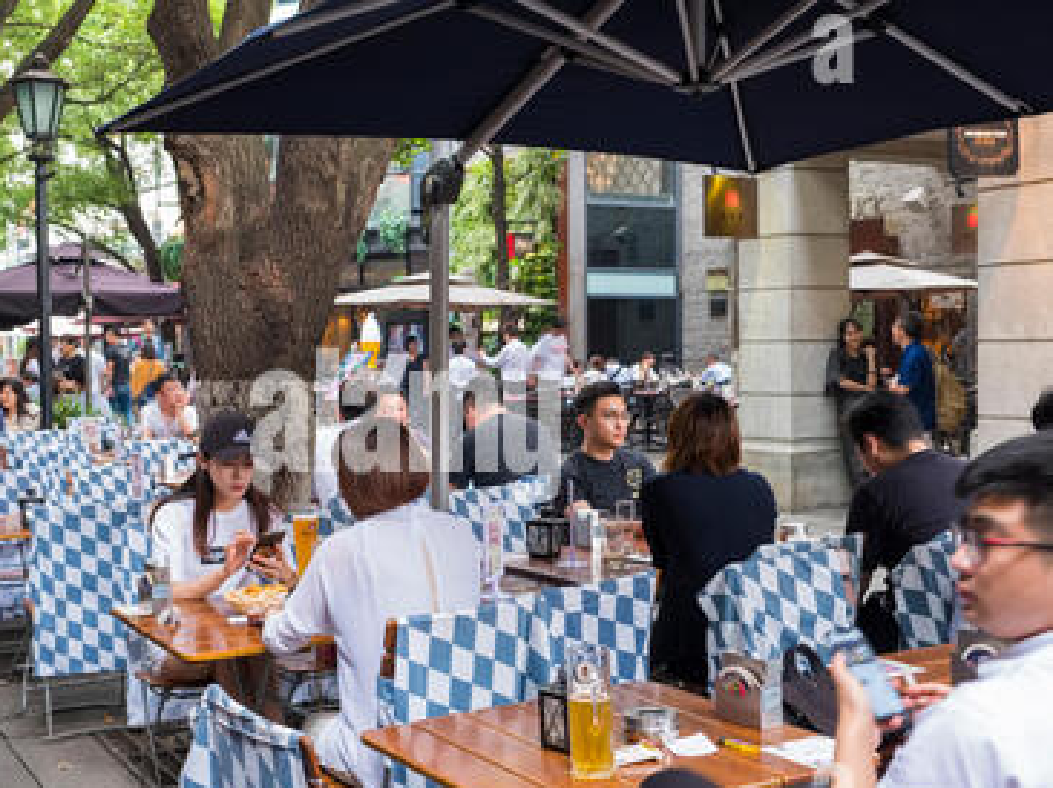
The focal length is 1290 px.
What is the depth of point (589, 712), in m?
3.098
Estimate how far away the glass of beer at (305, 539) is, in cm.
548.0
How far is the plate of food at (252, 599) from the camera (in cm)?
504.7
